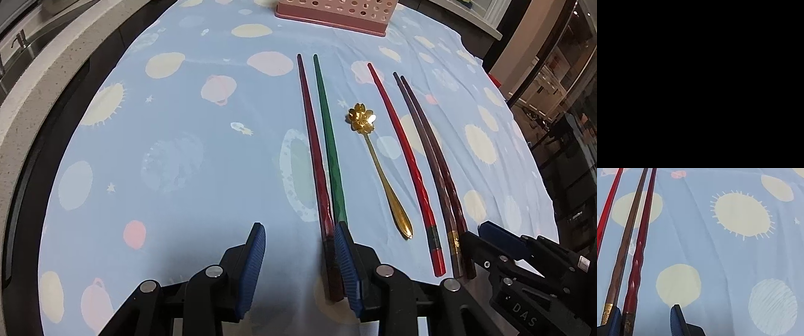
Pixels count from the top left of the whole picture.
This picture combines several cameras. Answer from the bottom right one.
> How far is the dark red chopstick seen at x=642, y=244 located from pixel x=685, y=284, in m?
0.051 metres
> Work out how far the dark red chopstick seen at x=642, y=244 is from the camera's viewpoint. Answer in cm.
It's 15.3 centimetres away.
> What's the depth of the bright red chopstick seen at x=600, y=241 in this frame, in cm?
I'd say 14.8 centimetres.
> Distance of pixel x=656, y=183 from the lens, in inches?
Roughly 7.9 inches from the viewpoint.
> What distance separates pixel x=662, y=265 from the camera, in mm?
It's about 145 millimetres away.
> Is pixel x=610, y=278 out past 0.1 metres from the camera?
yes
